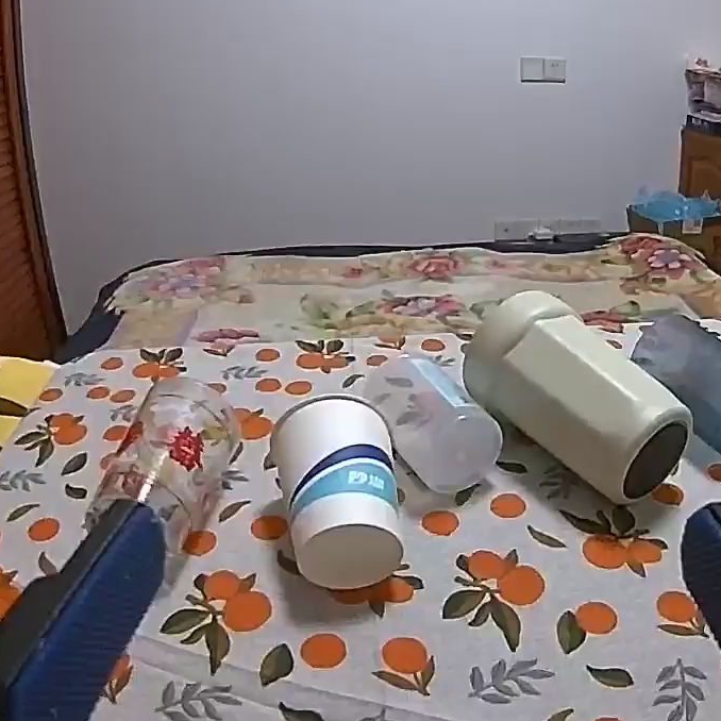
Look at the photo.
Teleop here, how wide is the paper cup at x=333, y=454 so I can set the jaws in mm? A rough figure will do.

55 millimeters

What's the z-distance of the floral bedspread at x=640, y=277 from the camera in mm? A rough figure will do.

1443 millimeters

